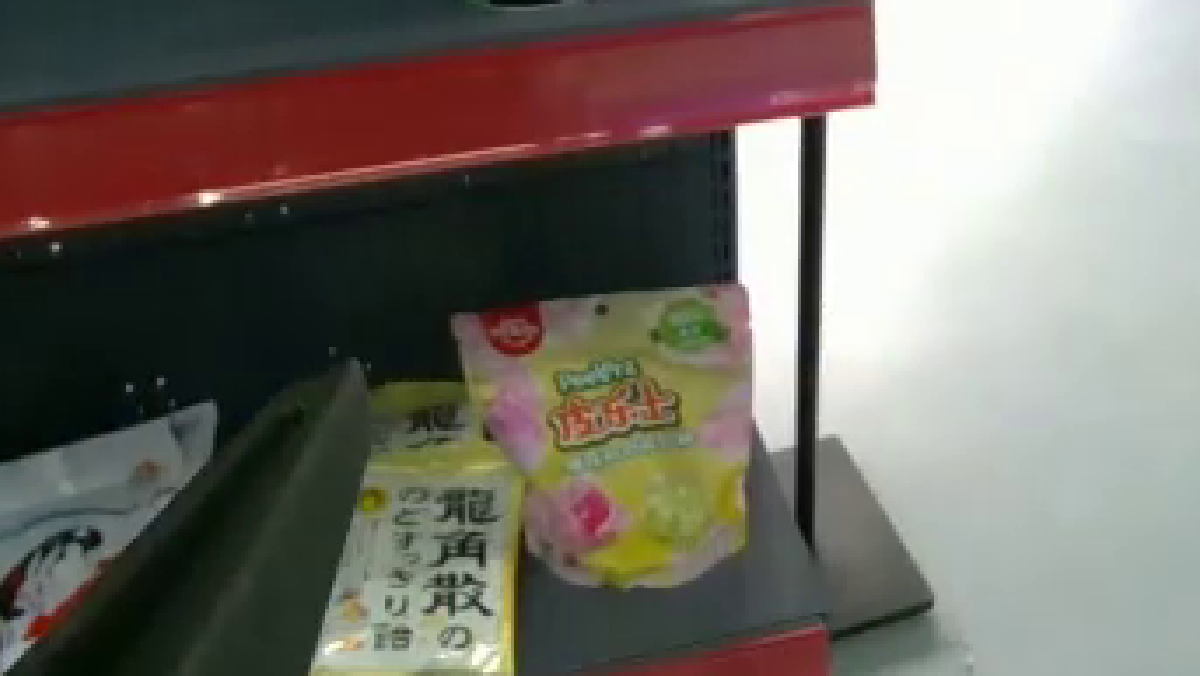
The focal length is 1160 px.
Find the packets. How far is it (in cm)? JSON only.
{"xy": [600, 443], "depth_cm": 70.1}
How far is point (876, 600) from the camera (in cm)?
142.2
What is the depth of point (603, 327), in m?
0.67
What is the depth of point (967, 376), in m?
1.74
